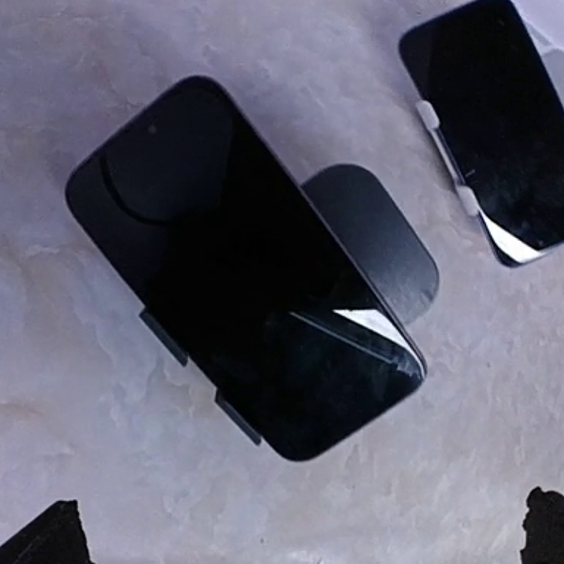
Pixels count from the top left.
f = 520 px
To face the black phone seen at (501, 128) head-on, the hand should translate 10.8 centimetres right and 4.5 centimetres up.
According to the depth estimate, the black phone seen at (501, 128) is 25.8 centimetres from the camera.
